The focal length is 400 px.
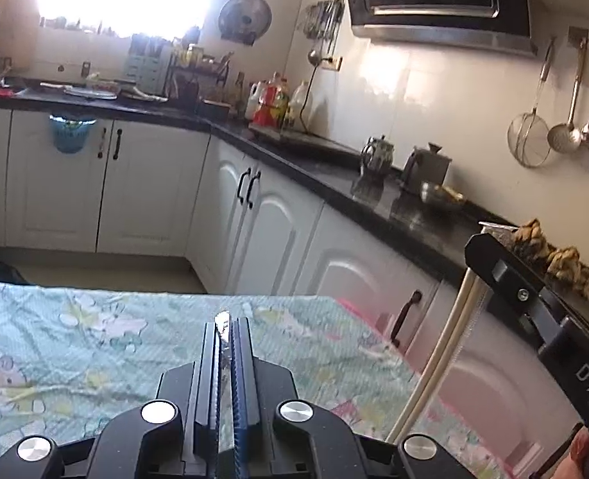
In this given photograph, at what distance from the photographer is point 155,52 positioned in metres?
1.808

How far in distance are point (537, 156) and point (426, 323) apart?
687 millimetres

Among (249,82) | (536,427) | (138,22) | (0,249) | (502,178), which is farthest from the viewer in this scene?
(249,82)

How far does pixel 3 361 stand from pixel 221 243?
114.1cm

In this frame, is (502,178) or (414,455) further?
(502,178)

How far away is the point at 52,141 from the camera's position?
4.142 ft

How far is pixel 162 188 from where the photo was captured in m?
1.586

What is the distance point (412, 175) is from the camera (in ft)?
3.981

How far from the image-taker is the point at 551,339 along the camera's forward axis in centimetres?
12.0

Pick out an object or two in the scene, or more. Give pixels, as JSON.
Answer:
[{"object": "black countertop", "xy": [387, 200]}, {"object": "thin metal utensil", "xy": [221, 348]}]

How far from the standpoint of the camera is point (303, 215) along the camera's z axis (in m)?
1.047

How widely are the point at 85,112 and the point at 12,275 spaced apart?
2.321 feet

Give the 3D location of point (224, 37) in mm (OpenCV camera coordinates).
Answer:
(-339, -1100, 1932)

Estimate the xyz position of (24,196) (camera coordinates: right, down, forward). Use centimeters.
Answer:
(-105.1, -17.8, 129.0)

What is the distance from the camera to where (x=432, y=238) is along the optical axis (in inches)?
28.72

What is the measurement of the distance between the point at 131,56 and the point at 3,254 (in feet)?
3.855

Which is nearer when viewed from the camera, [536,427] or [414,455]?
[414,455]

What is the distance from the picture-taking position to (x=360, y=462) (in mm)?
67
